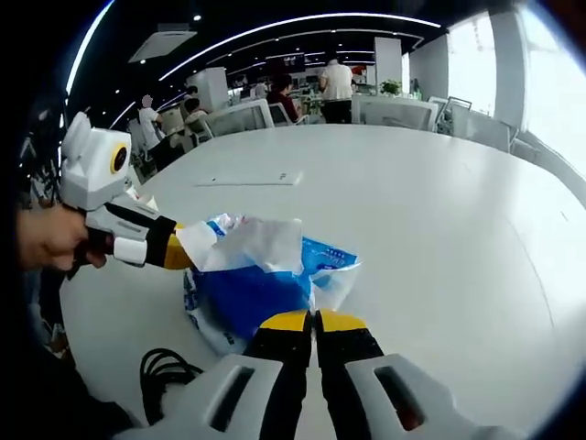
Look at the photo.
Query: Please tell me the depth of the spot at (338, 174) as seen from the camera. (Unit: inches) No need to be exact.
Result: 17
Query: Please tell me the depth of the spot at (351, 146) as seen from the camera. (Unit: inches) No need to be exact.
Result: 23
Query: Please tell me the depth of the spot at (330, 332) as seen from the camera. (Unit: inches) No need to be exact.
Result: 3
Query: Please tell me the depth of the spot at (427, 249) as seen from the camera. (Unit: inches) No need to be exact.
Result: 9
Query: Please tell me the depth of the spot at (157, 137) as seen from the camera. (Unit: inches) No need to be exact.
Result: 72
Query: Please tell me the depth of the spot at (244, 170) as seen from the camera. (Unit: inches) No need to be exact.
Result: 20
